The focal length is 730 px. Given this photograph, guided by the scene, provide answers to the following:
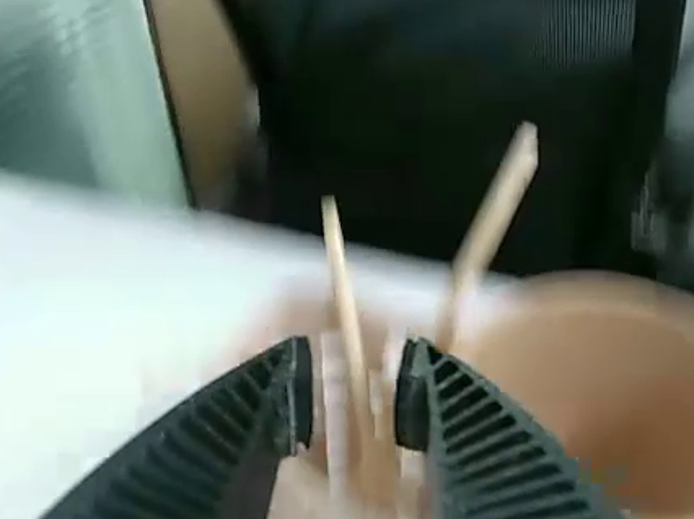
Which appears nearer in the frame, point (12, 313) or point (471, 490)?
point (471, 490)

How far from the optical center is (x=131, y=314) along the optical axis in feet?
1.42

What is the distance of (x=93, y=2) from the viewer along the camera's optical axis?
3.423ft

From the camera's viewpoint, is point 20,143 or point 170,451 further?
point 20,143

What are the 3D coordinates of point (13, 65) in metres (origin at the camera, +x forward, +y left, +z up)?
(0.943, 0.423, 0.247)

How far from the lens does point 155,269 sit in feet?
1.50

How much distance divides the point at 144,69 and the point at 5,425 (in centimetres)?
86.7

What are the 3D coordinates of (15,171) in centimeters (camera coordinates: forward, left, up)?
(100.9, 45.0, 12.0)

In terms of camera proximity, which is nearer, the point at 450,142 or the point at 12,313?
the point at 12,313

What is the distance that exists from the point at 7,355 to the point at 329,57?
0.45 m

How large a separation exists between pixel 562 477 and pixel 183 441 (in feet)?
0.17

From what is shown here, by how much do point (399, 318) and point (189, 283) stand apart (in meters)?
0.13

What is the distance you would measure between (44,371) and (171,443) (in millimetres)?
334

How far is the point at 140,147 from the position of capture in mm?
1191

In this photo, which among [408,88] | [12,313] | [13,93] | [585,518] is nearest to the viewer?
[585,518]

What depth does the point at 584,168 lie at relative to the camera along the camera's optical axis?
75.9 cm

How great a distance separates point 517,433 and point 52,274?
0.41 m

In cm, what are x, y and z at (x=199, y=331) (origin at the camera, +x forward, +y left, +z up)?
(42.4, 8.5, -4.1)

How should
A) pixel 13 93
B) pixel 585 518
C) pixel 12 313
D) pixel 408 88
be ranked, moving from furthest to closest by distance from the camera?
pixel 13 93 → pixel 408 88 → pixel 12 313 → pixel 585 518

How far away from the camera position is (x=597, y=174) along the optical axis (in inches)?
29.90

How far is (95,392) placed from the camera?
0.39m

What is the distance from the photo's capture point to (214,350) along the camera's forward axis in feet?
1.36

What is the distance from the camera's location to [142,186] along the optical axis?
122.6 centimetres
